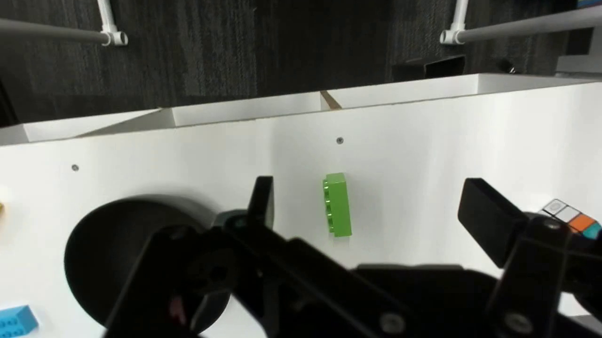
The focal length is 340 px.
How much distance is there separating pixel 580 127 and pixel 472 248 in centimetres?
17.2

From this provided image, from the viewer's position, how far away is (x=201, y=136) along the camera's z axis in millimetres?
377

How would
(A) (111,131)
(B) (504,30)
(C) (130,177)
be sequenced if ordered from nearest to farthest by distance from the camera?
(C) (130,177), (A) (111,131), (B) (504,30)

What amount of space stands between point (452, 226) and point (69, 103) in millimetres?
1247

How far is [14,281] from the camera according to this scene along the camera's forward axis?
0.432m

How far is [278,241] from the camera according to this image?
0.320 feet

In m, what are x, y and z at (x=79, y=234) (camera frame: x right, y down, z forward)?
(-0.222, 0.064, 0.344)

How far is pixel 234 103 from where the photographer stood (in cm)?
65.3

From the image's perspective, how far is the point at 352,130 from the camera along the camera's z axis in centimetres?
37.1

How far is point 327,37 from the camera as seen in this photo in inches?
42.33

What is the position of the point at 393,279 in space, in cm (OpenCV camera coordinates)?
(2.4, 2.9, 9.1)

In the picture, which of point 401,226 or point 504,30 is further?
point 504,30

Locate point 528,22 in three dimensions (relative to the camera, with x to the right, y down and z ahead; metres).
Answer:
(0.476, -0.313, 0.726)

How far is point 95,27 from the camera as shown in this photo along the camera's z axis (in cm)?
108.6

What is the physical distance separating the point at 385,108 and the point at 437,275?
11.39 inches

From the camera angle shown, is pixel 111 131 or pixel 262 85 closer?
pixel 111 131

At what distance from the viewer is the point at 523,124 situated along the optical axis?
0.365 metres

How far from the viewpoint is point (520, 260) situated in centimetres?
8.9

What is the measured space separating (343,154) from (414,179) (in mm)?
85

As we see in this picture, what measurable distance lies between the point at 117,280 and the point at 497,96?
0.463 metres

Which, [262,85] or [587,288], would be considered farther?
[262,85]

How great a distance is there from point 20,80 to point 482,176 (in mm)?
1385

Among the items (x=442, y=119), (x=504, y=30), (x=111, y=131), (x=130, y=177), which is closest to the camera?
(x=442, y=119)
